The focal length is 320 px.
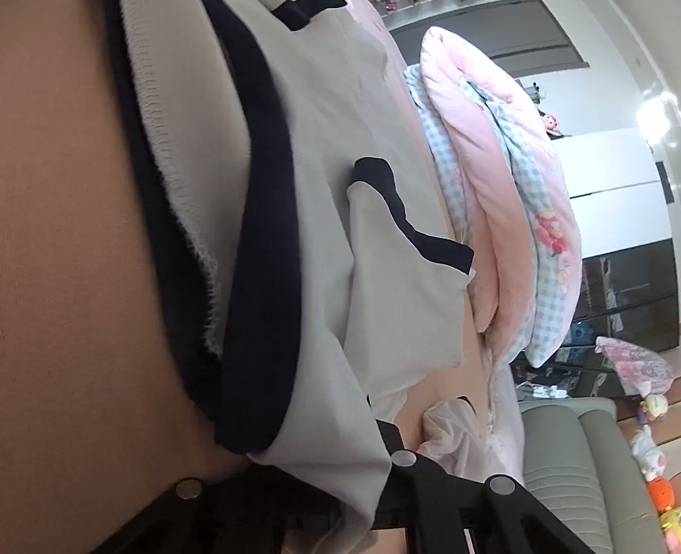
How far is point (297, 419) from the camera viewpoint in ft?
0.199

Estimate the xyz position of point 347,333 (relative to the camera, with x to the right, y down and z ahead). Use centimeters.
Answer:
(0.2, 1.7, 9.7)

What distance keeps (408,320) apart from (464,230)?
27.78 inches

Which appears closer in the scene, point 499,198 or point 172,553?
point 172,553

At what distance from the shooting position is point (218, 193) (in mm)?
69

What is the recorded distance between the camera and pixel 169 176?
0.062 m

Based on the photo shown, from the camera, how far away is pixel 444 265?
161mm

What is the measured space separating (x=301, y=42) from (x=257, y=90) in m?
0.072

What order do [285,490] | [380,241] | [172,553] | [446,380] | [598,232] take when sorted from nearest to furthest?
[172,553]
[285,490]
[380,241]
[446,380]
[598,232]

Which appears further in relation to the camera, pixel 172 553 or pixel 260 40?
pixel 260 40

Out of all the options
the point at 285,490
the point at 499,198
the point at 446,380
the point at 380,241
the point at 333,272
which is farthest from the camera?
the point at 499,198

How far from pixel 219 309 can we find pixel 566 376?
2523 mm

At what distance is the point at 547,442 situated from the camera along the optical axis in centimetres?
96.3

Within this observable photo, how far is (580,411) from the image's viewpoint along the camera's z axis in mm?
1137

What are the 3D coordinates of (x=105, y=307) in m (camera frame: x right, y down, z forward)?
(-0.044, 0.004, 0.048)

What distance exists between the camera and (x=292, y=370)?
2.47 inches

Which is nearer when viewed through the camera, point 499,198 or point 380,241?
point 380,241

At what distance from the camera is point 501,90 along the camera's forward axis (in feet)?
2.231

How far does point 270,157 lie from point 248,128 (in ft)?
0.035

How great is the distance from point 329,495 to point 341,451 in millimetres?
15

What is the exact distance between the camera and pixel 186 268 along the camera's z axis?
0.064 metres

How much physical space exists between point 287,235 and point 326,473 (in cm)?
5.4

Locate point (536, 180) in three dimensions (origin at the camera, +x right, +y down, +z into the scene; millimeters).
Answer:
(492, -258, 678)
